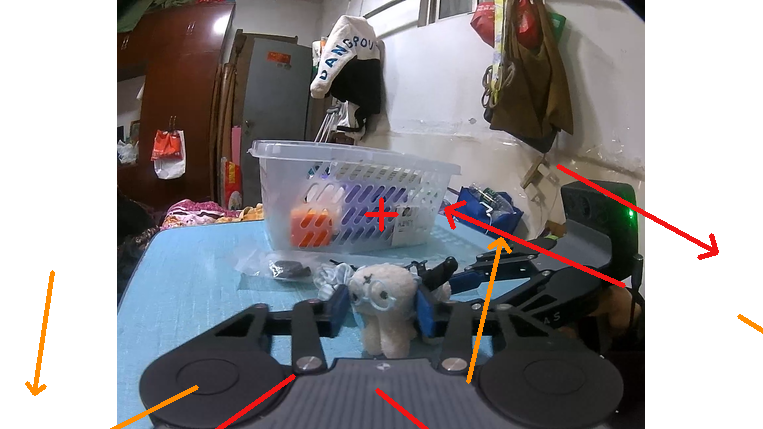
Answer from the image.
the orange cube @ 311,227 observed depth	266 mm
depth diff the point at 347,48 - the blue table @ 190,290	884 mm
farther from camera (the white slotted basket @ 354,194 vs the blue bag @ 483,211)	the blue bag
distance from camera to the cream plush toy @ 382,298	146 mm
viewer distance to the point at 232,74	1850 mm
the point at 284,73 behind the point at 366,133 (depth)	527 mm
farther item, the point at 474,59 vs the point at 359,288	the point at 474,59
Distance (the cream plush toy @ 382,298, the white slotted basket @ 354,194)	157 mm
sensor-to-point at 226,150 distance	2071 mm
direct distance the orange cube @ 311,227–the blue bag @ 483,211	696 mm
